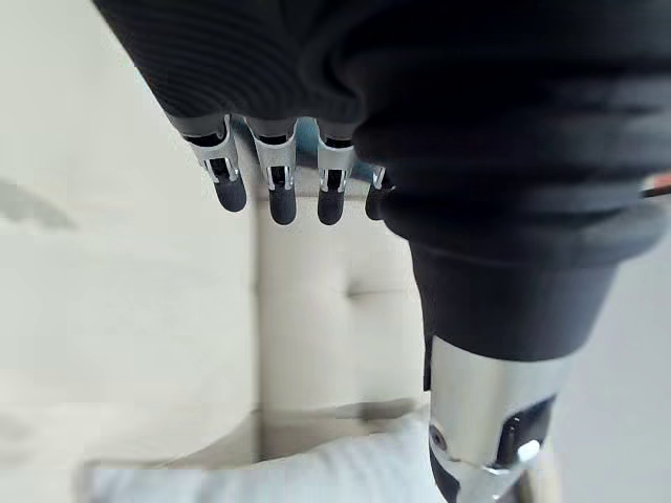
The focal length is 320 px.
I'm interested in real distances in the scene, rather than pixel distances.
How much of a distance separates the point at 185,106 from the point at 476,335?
9.0 cm

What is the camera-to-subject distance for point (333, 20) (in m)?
0.05

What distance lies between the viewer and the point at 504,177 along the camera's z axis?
0.05 metres

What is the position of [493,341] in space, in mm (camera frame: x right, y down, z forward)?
(29, 16, 61)

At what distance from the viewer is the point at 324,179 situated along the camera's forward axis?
176 millimetres

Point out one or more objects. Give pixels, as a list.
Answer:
- grey cushion (314, 473)

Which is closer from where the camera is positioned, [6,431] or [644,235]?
[644,235]

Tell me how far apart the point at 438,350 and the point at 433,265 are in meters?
0.02

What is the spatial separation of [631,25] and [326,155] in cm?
12.6

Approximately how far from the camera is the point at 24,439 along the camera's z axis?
176mm

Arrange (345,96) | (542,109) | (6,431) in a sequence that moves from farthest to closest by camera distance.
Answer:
1. (6,431)
2. (345,96)
3. (542,109)

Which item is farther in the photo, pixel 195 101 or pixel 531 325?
pixel 195 101

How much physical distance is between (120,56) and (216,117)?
27.4 centimetres

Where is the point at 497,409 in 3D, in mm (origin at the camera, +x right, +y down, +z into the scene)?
(34, 33, 70)

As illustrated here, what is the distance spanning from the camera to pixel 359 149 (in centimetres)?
6.2

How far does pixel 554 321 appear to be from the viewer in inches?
2.22

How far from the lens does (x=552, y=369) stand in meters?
0.06

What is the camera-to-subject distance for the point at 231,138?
0.429 feet
